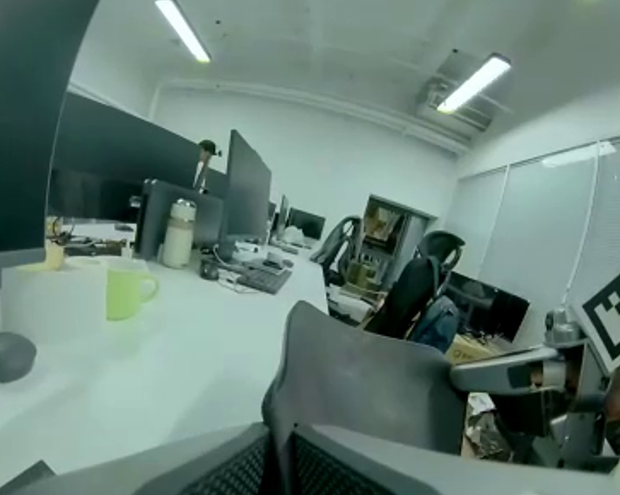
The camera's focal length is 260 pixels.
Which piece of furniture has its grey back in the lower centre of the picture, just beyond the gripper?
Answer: A chair
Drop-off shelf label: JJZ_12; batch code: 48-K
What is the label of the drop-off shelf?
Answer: JJZ_12
At what distance from the camera does the green mug near x=127, y=289 appear in mm?
Answer: 340
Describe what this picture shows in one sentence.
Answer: A tilted wide-angle view of an office with a long white desk holding monitors, a mug, a bottle and a keyboard, with office chairs beside it and bright lights on the ceiling.
how far away is the point at x=122, y=328 from the camera in this shot
Use mm.
Answer: 315
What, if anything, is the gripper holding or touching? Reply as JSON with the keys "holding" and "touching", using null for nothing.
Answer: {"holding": null, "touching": null}
